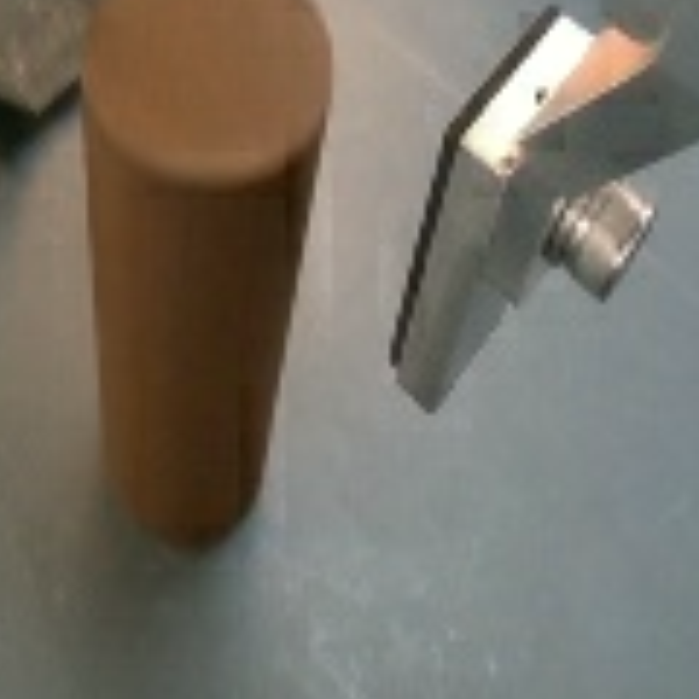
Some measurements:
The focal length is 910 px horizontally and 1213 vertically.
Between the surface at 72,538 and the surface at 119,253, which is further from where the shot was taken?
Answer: the surface at 72,538
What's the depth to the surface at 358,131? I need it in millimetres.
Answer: 276mm
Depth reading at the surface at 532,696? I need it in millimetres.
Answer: 216mm
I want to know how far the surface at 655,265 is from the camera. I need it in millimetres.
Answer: 275mm
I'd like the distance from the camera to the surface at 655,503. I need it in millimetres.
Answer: 242mm
